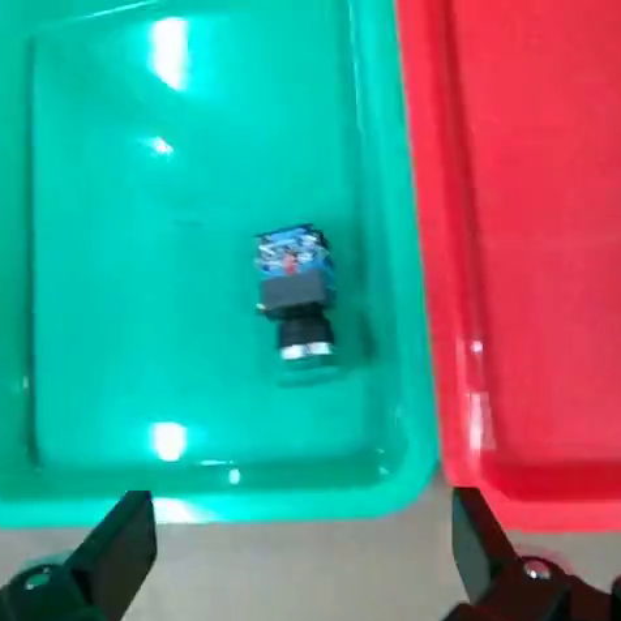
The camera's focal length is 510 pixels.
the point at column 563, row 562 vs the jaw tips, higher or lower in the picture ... lower
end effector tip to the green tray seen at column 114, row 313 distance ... 197 mm
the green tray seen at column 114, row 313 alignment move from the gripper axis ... left: 124 mm / up: 39 mm
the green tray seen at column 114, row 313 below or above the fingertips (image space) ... above
